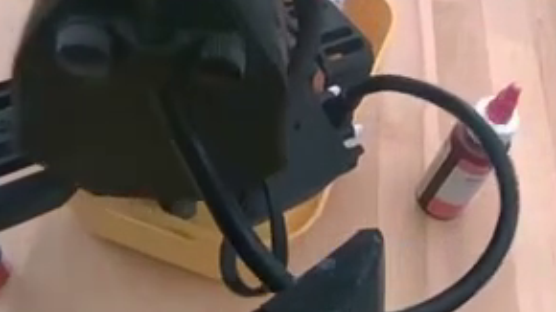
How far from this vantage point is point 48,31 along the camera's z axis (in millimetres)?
144

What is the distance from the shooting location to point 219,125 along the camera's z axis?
0.527 ft

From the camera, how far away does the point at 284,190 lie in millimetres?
215

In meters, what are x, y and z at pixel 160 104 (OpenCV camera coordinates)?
(-0.027, -0.012, 0.156)

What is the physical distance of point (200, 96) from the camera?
0.155 m

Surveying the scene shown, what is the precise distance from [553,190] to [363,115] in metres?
0.151

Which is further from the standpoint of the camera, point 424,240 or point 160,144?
point 424,240

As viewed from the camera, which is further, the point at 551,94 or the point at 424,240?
the point at 551,94

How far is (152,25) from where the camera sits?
0.142m

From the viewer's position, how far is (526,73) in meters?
0.494

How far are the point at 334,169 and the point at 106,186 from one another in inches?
3.29

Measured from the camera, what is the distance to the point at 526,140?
1.487ft

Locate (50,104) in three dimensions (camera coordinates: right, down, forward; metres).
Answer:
(-0.051, -0.012, 0.159)

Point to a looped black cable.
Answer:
(451,232)

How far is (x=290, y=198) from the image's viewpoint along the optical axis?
21.6 centimetres

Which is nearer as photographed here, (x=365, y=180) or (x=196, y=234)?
(x=196, y=234)

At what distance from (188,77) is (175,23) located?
0.54 inches

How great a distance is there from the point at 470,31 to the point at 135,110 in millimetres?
414
